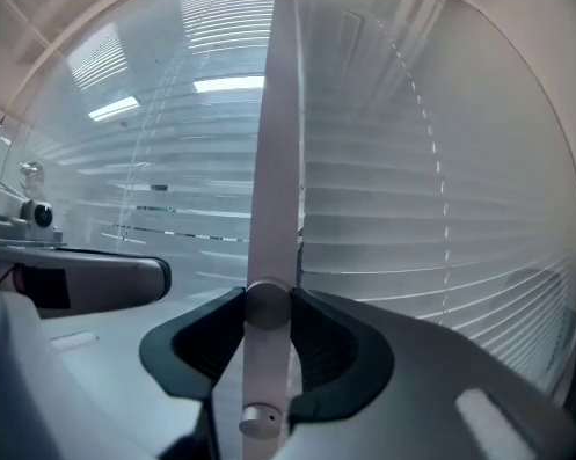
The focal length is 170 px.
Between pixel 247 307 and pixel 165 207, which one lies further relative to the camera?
pixel 165 207

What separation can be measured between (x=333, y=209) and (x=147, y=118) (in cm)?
25.4

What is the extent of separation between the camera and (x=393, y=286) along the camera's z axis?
149 millimetres

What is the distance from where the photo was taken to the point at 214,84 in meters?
0.162

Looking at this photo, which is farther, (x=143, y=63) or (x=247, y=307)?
(x=143, y=63)

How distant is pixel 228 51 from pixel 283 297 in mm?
311

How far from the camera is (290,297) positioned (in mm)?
106

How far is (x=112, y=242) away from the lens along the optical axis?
0.148 m

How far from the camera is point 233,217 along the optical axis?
0.153 meters

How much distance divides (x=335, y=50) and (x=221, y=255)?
11.65 inches

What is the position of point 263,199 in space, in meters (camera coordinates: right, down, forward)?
(-0.015, -0.019, 0.107)

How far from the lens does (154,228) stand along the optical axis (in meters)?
0.150

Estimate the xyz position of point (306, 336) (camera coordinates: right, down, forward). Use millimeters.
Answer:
(11, 60, 94)

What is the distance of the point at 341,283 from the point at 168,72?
356mm

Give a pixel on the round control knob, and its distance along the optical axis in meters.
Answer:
(267, 307), 0.106 meters

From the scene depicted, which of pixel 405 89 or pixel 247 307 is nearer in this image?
pixel 247 307

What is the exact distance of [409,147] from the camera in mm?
158

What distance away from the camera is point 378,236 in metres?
0.151
